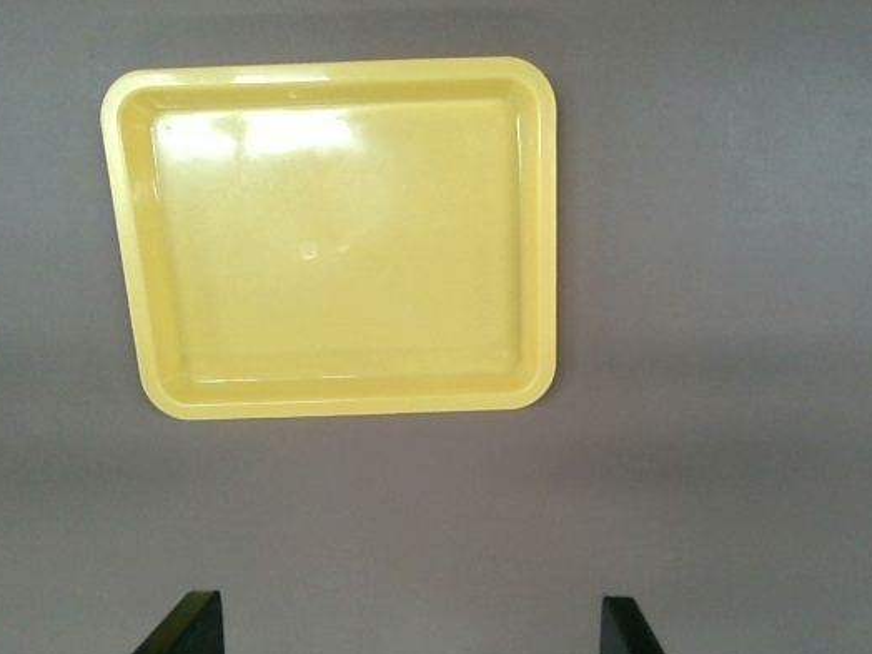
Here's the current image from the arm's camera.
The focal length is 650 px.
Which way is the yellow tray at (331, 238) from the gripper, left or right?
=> The yellow tray at (331, 238)? left.
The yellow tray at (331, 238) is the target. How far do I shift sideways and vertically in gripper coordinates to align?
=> You'd move 89 millimetres to the left and 126 millimetres up.
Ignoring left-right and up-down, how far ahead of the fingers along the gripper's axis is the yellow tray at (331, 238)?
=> Still 373 millimetres.
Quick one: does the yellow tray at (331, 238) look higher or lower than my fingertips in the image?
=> The yellow tray at (331, 238) is higher in the image.
